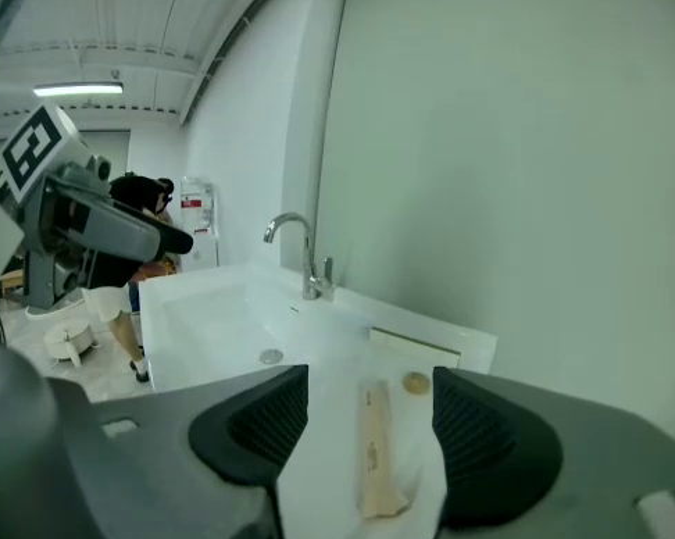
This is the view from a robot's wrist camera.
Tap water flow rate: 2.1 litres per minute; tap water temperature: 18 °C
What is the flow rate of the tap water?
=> 2.1 litres per minute
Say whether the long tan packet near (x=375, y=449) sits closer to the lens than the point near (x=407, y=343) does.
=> Yes
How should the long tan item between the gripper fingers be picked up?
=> Grip it gently across its narrow width so it doesn't crumple or slip.
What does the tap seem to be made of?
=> Shiny, chrome-like metal
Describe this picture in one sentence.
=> A gripper's two dark fingers point towards a white sink with a curved tap, with a long tan item lying on the white surface and someone bending over in the background.
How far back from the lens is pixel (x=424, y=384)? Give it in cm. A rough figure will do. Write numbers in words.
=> Thirty-one centimetres
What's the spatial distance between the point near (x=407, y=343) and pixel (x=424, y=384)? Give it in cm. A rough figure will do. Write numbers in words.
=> Ten centimetres
